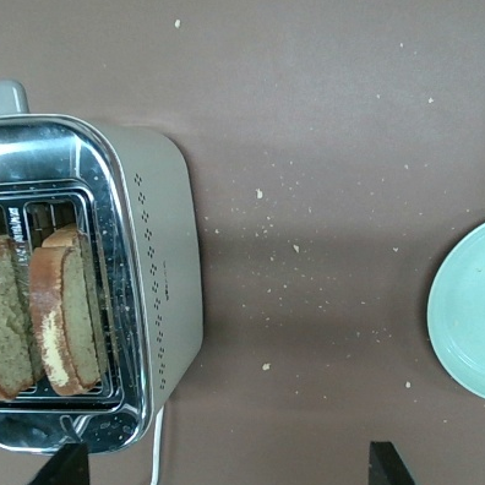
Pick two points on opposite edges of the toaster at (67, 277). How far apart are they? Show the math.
Physical size ~ 24.1 cm
Endpoints: (40, 114), (97, 452)
Apparent size = sqrt((97 - 40)**2 + (452 - 114)**2) = 343 px
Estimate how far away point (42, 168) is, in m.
0.30
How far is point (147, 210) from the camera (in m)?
0.35
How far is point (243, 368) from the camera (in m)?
0.52
